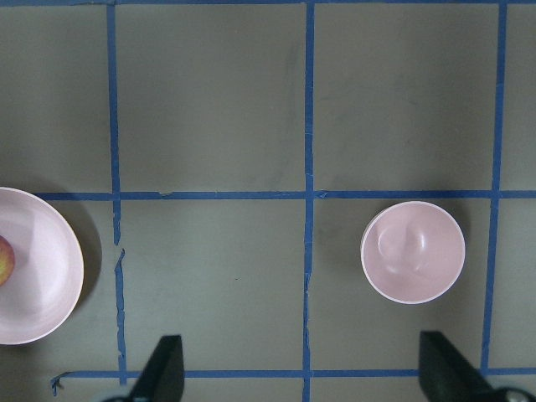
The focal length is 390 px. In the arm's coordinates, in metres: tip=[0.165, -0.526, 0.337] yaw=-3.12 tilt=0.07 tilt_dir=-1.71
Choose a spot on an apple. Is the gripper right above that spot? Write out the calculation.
Apple: at (6, 250)
Going straight down, the gripper lands at: (278, 238)
Error right in the image ≈ -0.326 m
Error up in the image ≈ -0.003 m
Image right, in the arm's axes = (cos(yaw), sin(yaw)) = (cos(-3.12), sin(-3.12)) = (-1.000, -0.022)
Image up, in the arm's axes = (-sin(yaw), cos(yaw)) = (0.022, -1.000)
Move = error right × image right + error up × image up = -0.326 × (-1.000, -0.022) + (-0.003) × (0.022, -1.000) = (0.326, 0.010) m
New position = tip + move = (0.165, -0.526) + (0.326, 0.010) = (0.491, -0.516) m
Length of the move = √(0.326² + 0.010²) = 0.326 m
Lined up (within 0.02 m)? 0.326 ≥ 0.02, so no
